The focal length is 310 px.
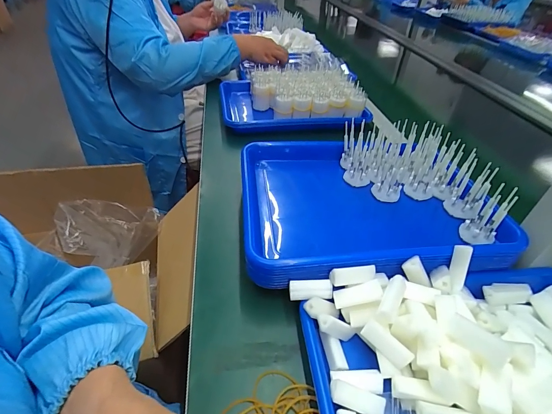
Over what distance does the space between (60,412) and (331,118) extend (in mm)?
613

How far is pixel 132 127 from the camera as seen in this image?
0.968 m

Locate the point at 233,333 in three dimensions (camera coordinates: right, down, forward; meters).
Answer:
(-0.045, 0.133, 0.322)

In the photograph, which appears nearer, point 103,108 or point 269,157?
point 269,157

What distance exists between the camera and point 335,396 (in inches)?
10.12

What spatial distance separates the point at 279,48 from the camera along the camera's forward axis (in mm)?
916

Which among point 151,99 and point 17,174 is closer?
point 17,174

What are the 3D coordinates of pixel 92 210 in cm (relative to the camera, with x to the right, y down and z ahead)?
(-39.1, 0.7, 65.4)

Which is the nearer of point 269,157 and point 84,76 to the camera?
point 269,157

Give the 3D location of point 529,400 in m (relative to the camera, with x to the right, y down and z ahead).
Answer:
(0.193, 0.147, 0.234)

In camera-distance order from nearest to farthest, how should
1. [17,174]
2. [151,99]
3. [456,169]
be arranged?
1. [456,169]
2. [17,174]
3. [151,99]

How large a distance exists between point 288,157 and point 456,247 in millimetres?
275

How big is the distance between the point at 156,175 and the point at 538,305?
1081 mm

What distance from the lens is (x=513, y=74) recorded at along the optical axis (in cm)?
138.6

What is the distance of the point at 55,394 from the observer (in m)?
0.203

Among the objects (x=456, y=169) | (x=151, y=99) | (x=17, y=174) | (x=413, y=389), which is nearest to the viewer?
(x=413, y=389)

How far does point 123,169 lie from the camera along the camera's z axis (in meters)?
0.631

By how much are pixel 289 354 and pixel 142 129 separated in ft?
2.912

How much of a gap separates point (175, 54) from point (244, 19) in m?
0.853

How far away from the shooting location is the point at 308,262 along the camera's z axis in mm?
321

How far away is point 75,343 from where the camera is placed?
0.224 m

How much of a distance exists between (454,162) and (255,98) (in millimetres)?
475

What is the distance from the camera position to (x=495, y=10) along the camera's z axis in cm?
171.1
